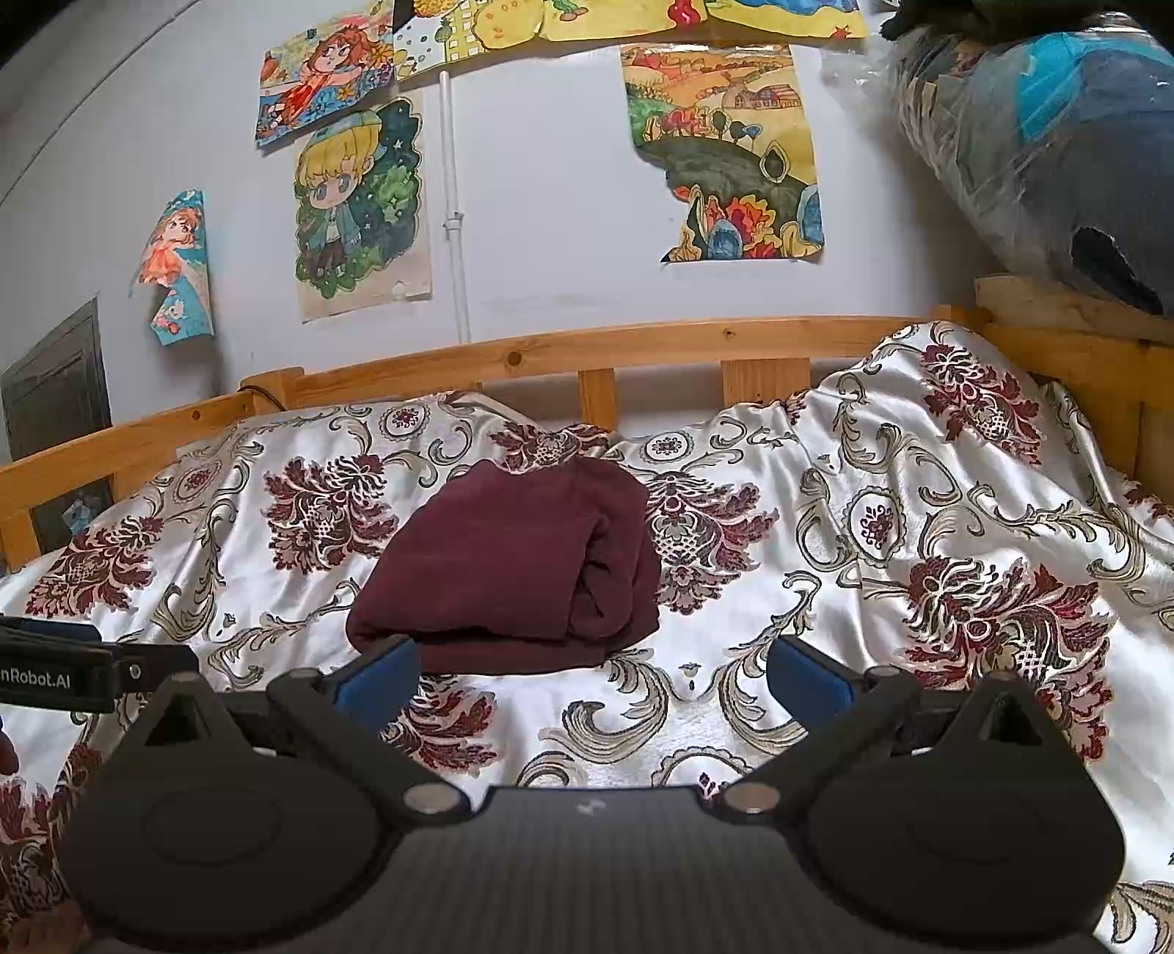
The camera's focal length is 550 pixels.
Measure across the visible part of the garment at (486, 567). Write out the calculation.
Physical size ≈ 21.9 cm
Endpoints: (372, 573), (658, 559)
Apparent size = √((658 − 372)² + (573 − 559)²) = 286 px
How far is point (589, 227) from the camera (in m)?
0.71
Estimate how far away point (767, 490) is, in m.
0.48
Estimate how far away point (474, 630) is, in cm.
36.1
